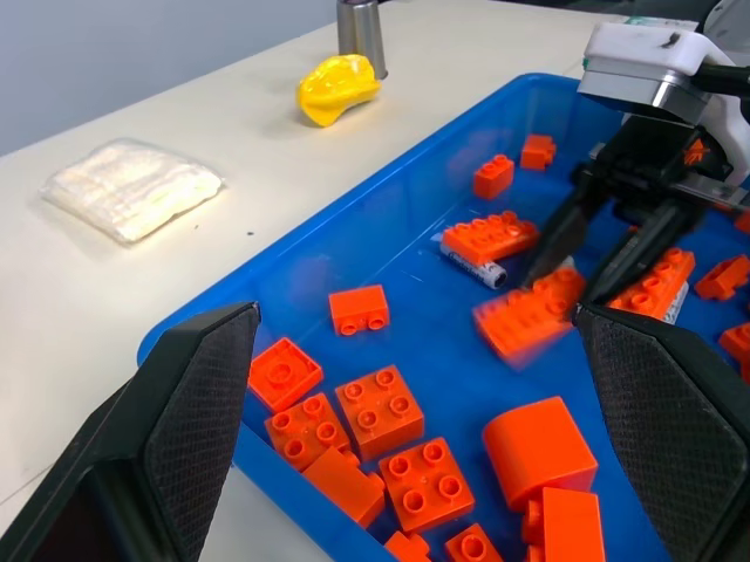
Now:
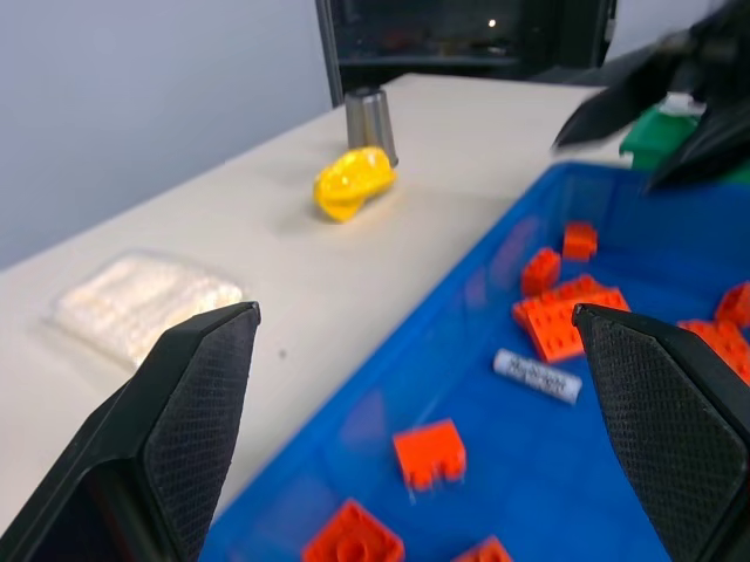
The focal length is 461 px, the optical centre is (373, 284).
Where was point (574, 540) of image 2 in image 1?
[467, 380]
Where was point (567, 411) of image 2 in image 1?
[488, 291]
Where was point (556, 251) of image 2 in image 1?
[511, 159]
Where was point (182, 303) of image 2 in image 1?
[164, 183]
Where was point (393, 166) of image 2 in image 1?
[379, 78]
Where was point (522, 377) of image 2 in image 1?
[453, 259]
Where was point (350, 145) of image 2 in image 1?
[340, 53]
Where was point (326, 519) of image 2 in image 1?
[264, 349]
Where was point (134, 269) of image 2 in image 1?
[122, 154]
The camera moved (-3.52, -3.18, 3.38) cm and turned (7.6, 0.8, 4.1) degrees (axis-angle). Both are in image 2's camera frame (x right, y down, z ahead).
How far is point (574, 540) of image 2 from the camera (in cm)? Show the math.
Match in image 1: (467, 380)
Lens distortion: small
Corrected for the turn = (467, 380) rotated by (-7.6, -0.8, -4.1) degrees = (473, 438)
Disparity in y = 438 - 540 = -102 px
Pixels from centre = 438 - 284 = 154 px
Depth = (focal length * move down - pixels from centre * move ahead) / disparity = (461 * (-3.18) - 154 * 3.38) / (-102) = (-1465.98 - 520.52) / (-102) = -1986.5 / (-102) = 19.5 cm
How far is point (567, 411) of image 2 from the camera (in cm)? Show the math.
Match in image 1: (488, 291)
Lens distortion: small
Corrected for the turn = (488, 291) rotated by (-7.6, -0.8, -4.1) degrees = (485, 344)
Disparity in x = 485 - 567 = -82 px
Pixels from centre = 485 - 373 = 112 px
Depth = (focal length * move right - pixels from centre * move ahead) / disparity = (461 * (-3.52) - 112 * 3.38) / (-82) = (-1622.72 - 378.56) / (-82) = -2001.28 / (-82) = 24.4 cm
